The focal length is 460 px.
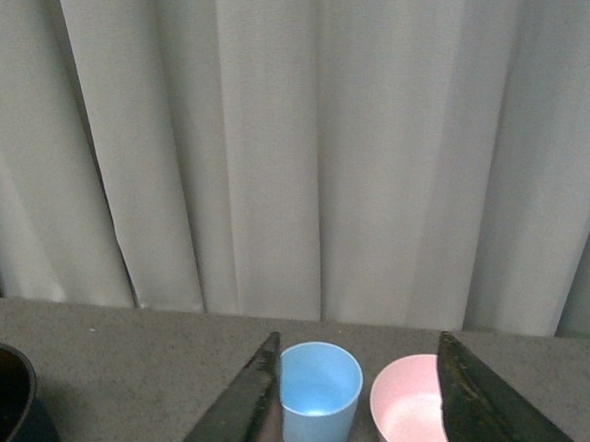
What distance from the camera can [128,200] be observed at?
1.563 feet

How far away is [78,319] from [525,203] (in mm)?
532

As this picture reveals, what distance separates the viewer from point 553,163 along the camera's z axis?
434mm

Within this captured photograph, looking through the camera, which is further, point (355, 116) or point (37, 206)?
point (37, 206)

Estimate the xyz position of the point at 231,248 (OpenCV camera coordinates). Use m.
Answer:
(-0.071, 0.031, 0.525)

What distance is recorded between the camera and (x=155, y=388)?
0.47m

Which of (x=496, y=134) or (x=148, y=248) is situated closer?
(x=496, y=134)

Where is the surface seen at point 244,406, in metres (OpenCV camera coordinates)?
(-0.008, 0.030, 0.074)

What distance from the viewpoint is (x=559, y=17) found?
0.39 meters

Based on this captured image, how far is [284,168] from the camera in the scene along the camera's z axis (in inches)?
17.43

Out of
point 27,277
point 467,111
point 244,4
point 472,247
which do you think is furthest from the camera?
point 27,277

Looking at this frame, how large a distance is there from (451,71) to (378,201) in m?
0.14

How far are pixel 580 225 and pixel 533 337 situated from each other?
0.15 metres

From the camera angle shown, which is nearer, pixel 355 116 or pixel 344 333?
pixel 355 116

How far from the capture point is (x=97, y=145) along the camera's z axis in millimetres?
448

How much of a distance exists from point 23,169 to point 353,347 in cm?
39.8

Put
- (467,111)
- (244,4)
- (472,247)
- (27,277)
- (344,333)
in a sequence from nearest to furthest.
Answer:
(244,4) < (467,111) < (472,247) < (344,333) < (27,277)

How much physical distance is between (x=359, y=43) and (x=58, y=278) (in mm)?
450

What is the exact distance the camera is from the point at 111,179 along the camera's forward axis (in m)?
0.46

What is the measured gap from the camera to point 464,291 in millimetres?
517

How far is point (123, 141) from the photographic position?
0.44m

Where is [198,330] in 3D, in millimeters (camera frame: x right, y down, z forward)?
(-113, 129, 542)

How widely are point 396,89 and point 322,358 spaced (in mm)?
247
